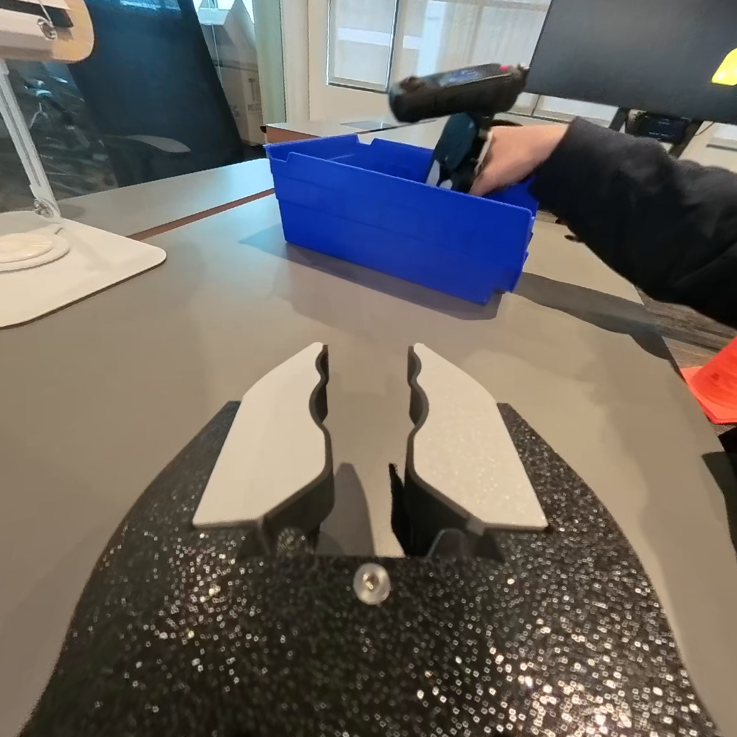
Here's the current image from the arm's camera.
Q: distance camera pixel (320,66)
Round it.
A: 3.31m
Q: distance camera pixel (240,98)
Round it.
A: 3.26m
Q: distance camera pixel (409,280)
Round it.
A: 0.36m
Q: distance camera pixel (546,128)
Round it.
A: 0.31m
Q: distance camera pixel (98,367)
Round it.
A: 0.22m
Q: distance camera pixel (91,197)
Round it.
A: 0.44m
